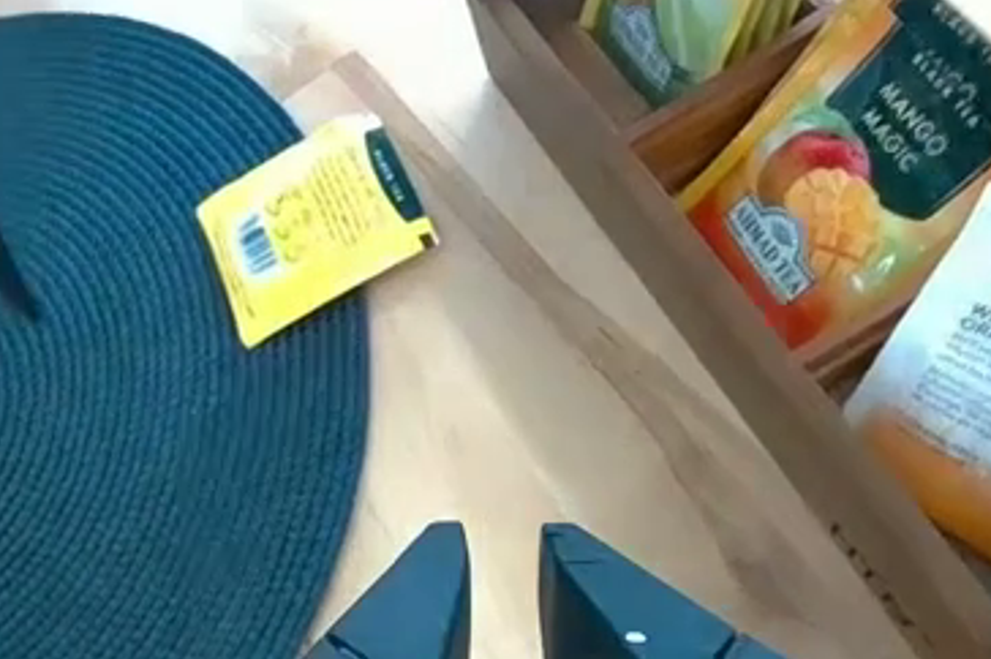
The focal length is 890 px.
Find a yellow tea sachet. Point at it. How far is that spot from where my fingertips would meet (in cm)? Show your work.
Where the fingertips would meet: pixel (517, 570), depth ≈ 10.9 cm
Yellow tea sachet: pixel (314, 221), depth ≈ 30.6 cm
Forward = object depth − fingertip depth = 30.6 − 10.9 = 19.7 cm
Right of the fingertips ≈ -5.1 cm
Down from the fingertips ≈ -8.7 cm
Straight-line distance = √(forward² + right² + down²) = √(19.7² + (-5.1)² + (-8.7)²) = 22.1 cm
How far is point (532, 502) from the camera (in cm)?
26.7
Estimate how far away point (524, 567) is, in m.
0.26
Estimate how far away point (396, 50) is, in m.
0.33
